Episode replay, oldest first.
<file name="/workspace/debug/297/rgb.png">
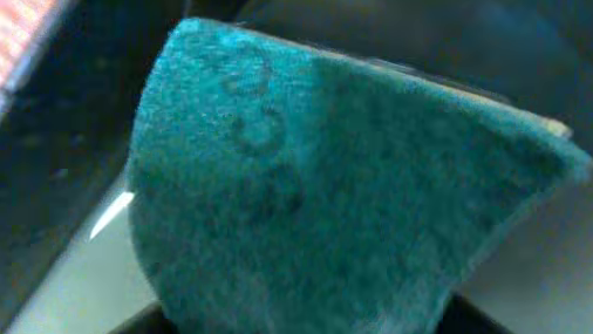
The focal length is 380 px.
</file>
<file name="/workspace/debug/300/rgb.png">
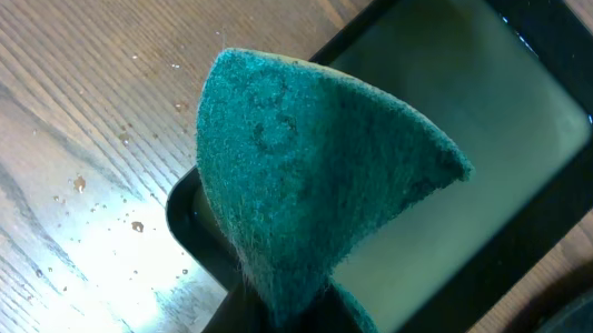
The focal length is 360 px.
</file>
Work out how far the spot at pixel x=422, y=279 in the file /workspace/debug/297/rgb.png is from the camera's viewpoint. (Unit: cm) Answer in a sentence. The depth is 6.8 centimetres.
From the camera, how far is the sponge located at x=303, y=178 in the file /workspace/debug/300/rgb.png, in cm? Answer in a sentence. Its depth is about 7.1 centimetres.
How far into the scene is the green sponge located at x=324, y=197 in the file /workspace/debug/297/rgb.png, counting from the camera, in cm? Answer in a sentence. That's 6.9 centimetres.
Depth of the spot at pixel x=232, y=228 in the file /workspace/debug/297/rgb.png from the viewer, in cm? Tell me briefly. 7.1 centimetres, roughly.
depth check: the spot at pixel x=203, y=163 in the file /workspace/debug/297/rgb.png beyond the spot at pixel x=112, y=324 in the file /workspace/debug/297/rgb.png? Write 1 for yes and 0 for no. 0
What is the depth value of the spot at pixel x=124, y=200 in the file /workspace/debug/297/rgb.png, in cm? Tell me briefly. 9.0 centimetres from the camera.
